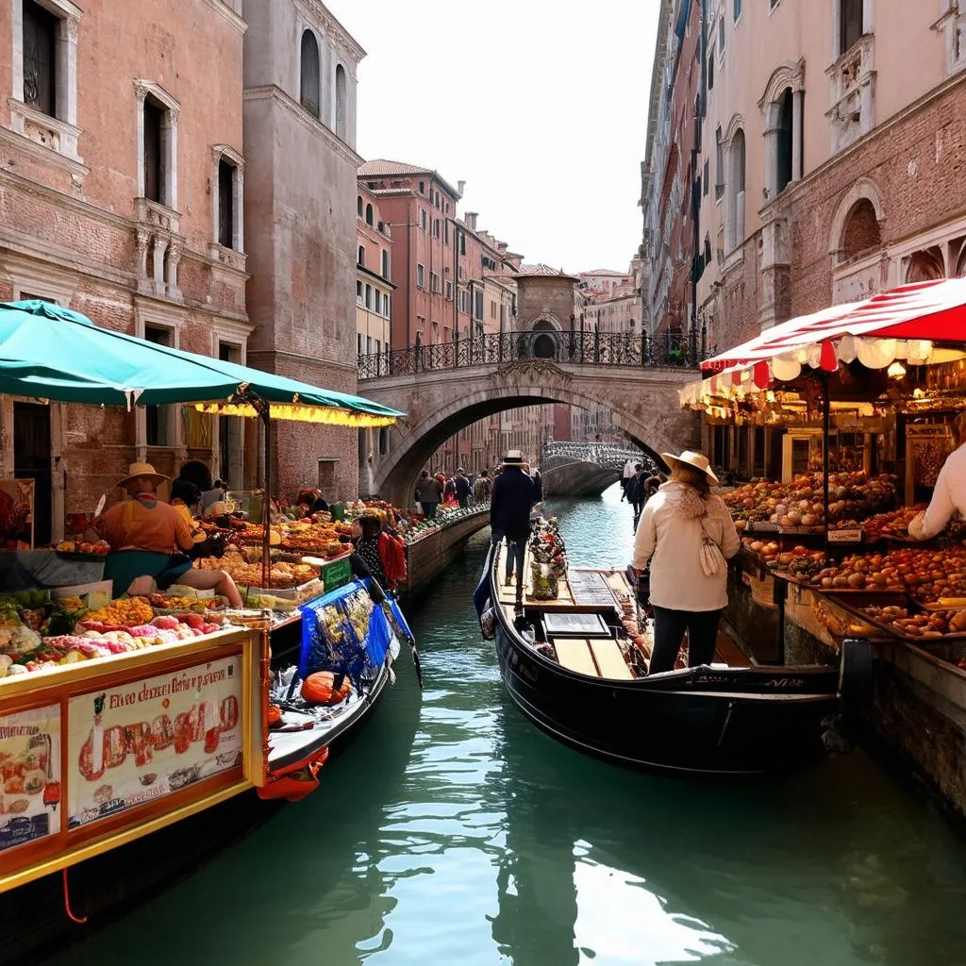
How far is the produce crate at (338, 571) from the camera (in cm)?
800.0
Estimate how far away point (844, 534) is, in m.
6.641
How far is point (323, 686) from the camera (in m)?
5.301
